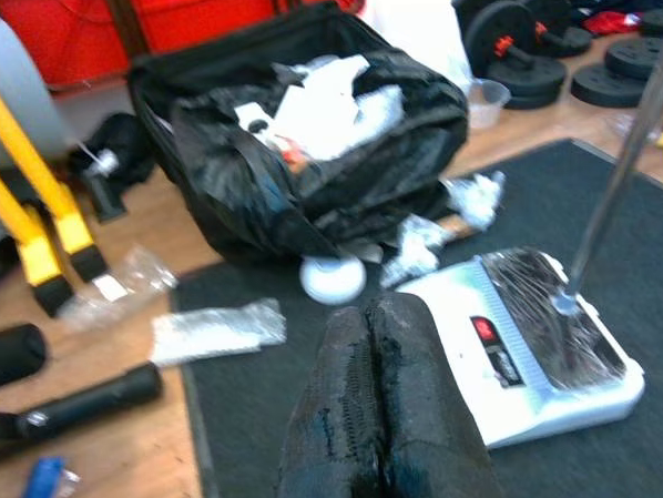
**Question:** From the camera, how far is the surface at (68, 367)?
**Answer:** Around 0.748 m.

**Question:** From the camera, how far is the surface at (258, 79)?
**Answer:** Around 0.935 m.

**Question:** From the camera, how far is the surface at (548, 183)?
**Answer:** Around 0.915 m.

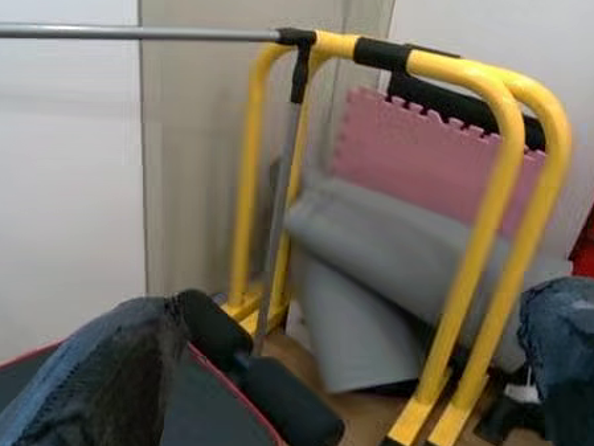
**Question:** From the camera, how far is the surface at (269, 392)?
**Answer:** Around 0.581 m.

**Question:** From the camera, how far is the surface at (388, 5)?
**Answer:** Around 1.356 m.

**Question:** From the camera, how far is the surface at (492, 204)?
**Answer:** Around 0.930 m.

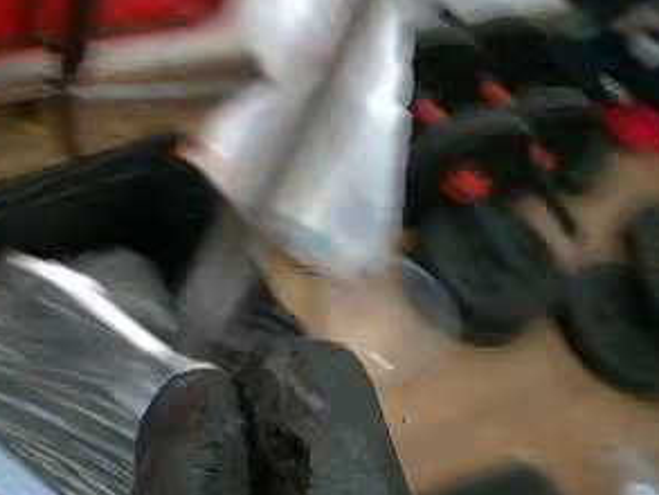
**Question:** From the camera, how far is the surface at (104, 176)?
**Answer:** Around 0.785 m.

**Question:** From the camera, how far is the surface at (318, 473)?
**Answer:** Around 0.073 m.

**Question:** From the camera, how far is the surface at (19, 298)?
**Answer:** Around 0.706 m.

